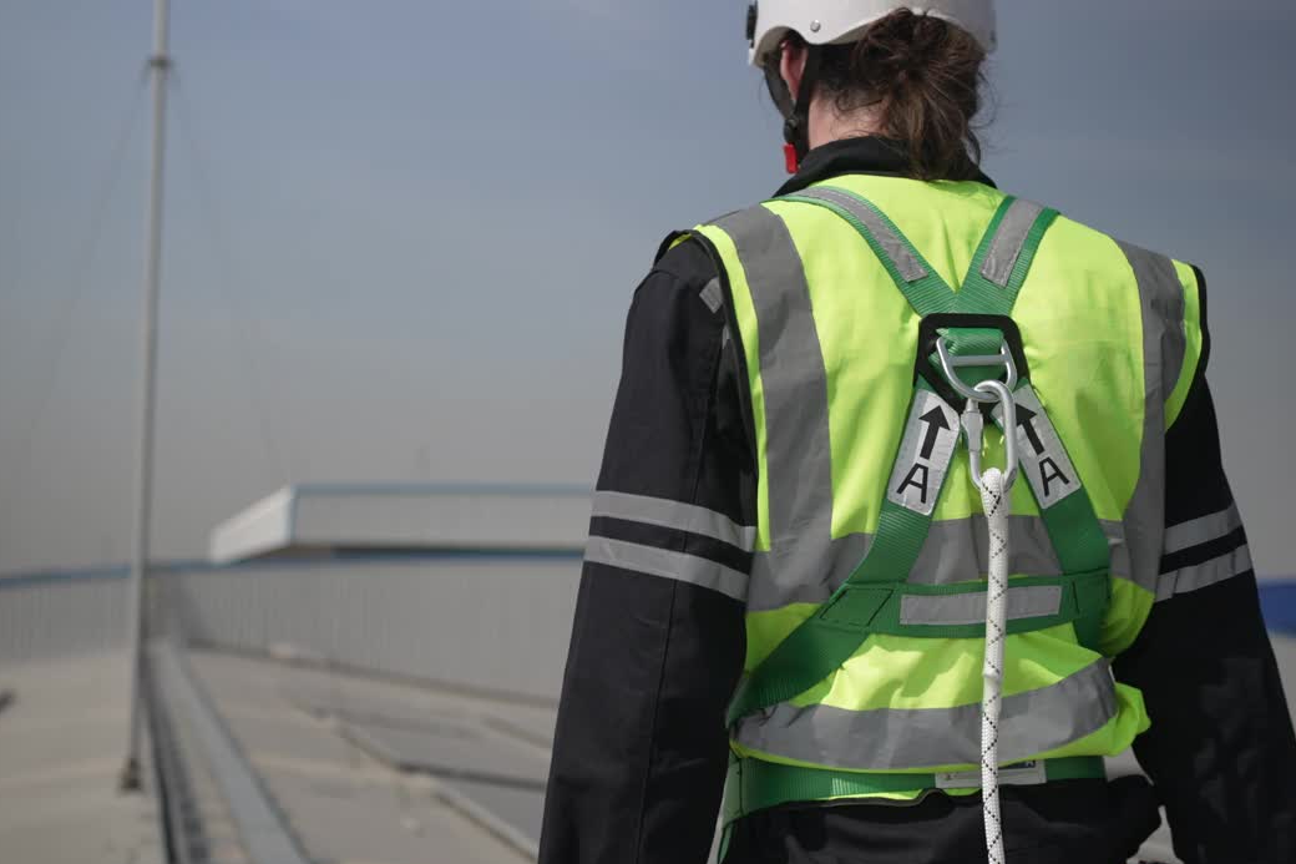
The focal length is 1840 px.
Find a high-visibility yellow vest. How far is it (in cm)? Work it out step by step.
Position in the image: (864, 428)
Edge pixels: (941, 183), (950, 788)
Apparent size = √((950 - 941)² + (788 - 183)²) = 605 px
Real size ≈ 55.6 cm
Depth = focal length · real size / apparent size = 1840 · 55.6 / 605 = 169.1 cm
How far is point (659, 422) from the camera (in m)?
1.641
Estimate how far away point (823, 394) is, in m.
1.654
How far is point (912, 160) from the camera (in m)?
1.782
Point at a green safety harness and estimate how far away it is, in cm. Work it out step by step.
Position in the image: (907, 523)
Edge pixels: (864, 791), (1012, 197)
Apparent size = √((1012 - 864)² + (791 - 197)²) = 612 px
Real size ≈ 56.7 cm
Depth = focal length · real size / apparent size = 1840 · 56.7 / 612 = 170.5 cm
